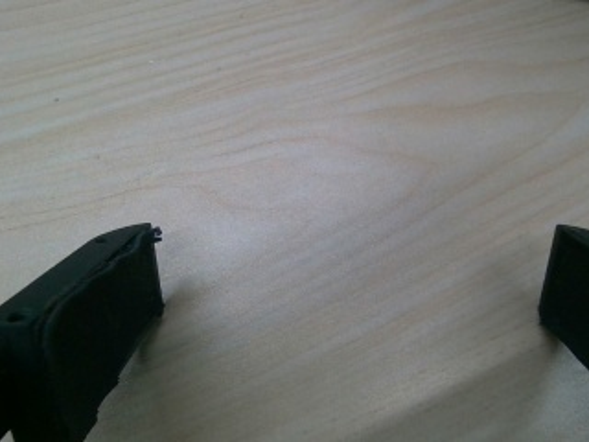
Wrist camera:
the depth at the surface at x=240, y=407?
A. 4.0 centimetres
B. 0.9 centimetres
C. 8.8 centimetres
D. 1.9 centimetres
C
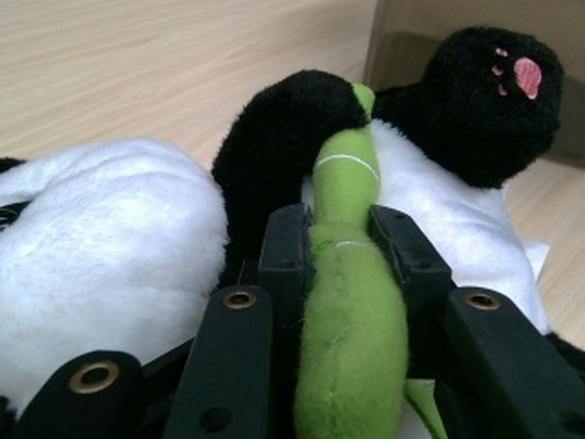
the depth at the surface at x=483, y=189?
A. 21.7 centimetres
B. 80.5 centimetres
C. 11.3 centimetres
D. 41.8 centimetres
C
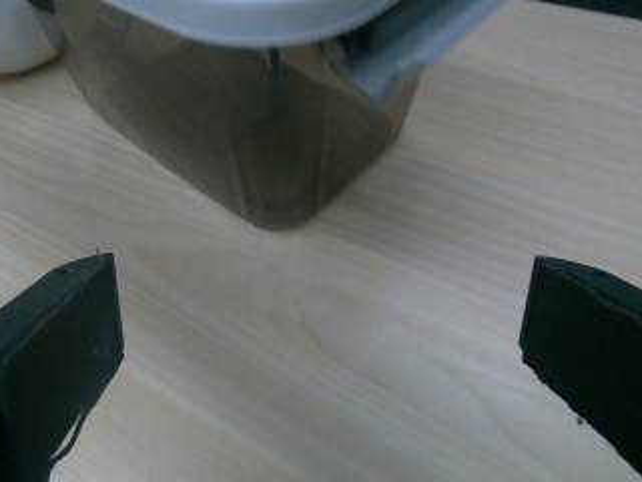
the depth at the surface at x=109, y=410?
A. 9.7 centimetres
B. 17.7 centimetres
B
